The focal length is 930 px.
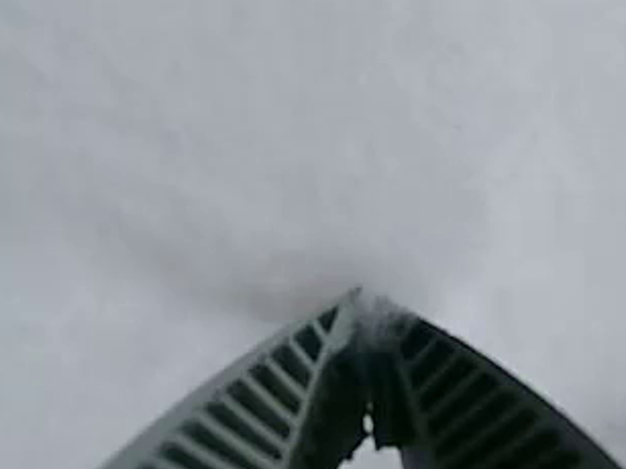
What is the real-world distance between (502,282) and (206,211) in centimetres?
4.6

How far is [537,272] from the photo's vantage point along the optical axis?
0.139m

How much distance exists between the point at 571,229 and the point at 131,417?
76mm

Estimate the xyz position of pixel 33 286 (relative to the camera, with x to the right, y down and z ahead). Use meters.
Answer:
(-0.041, 0.007, 0.145)

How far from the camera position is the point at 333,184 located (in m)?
0.135

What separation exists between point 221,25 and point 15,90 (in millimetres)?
30

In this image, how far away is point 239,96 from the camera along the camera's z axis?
0.130 meters

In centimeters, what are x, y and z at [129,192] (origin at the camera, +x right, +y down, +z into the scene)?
(-2.6, -0.6, 13.7)

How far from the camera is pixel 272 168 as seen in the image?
0.134m

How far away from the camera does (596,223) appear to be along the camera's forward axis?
0.135 metres

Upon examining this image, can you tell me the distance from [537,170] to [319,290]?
3.8cm

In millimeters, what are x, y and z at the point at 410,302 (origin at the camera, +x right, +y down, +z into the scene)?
(15, 10, 143)

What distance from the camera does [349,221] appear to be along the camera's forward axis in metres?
0.137

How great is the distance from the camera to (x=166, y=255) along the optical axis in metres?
0.141

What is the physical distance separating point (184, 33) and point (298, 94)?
0.018 m

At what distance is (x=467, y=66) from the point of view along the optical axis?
0.126 metres

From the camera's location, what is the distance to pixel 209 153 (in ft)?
0.439
